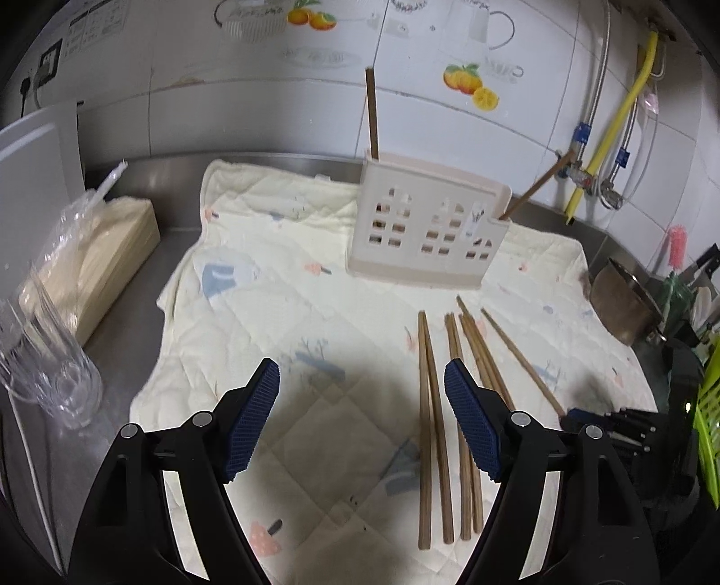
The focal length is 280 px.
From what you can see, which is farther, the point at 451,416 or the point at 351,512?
the point at 451,416

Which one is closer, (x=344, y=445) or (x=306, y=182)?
(x=344, y=445)

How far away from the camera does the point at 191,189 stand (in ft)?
1.082

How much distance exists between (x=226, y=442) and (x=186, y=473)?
0.056 feet

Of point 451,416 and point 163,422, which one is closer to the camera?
point 163,422

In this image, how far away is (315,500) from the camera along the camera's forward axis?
0.477 ft

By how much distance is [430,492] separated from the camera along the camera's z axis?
16.0cm

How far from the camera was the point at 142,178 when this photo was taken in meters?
0.298

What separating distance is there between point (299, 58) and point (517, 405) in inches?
19.01

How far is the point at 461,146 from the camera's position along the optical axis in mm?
371

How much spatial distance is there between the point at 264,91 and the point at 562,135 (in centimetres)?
50.3

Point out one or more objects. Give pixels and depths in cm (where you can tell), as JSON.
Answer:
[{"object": "cream utensil holder", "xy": [422, 228], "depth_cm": 29.7}, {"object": "green rack", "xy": [708, 405]}, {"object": "plastic-wrapped box", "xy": [103, 256]}, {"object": "quilted cloth", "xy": [292, 292], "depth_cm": 29.4}, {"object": "clear glass", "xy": [50, 373]}, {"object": "yellow hose", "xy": [626, 112]}]

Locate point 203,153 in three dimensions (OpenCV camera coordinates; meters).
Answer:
(-0.223, -0.193, 0.307)

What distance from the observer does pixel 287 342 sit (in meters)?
0.244

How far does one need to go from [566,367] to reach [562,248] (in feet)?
1.022

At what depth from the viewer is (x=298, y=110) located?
0.313 meters

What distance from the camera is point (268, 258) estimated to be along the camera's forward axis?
32.4 centimetres

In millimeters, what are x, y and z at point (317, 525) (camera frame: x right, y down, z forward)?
(-29, 153, 131)
